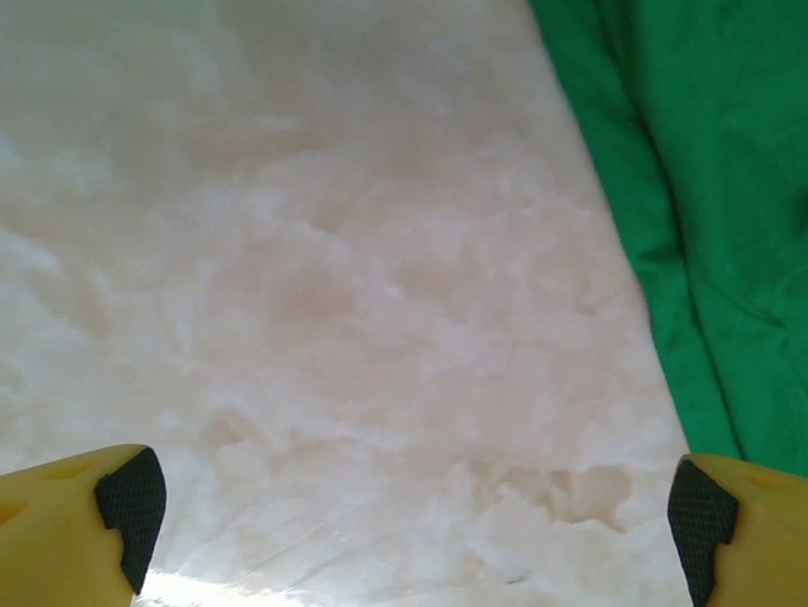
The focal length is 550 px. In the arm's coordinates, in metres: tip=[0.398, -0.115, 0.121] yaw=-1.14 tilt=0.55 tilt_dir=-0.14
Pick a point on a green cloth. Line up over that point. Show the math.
Green cloth: at (709, 57)
Spot straight below the gripper: (322, 372)
Error right in the picture ≈ 0.160 m
Error up in the picture ≈ 0.128 m
Picture right, in the arm's axes = (cos(yaw), sin(yaw)) = (cos(-1.14), sin(-1.14)) = (0.418, -0.909)
Picture up, in the arm's axes = (-sin(yaw), cos(yaw)) = (0.909, 0.418)
Move = error right × picture right + error up × picture up = 0.160 × (0.418, -0.909) + 0.128 × (0.909, 0.418) = (0.183, -0.092) m
New position = tip + move = (0.398, -0.115) + (0.183, -0.092) = (0.581, -0.207) m
Length of the move = √(0.183² + (-0.092)²) = 0.205 m
Lined up to begin with (within 0.02 m)? 0.205 ≥ 0.02, so no
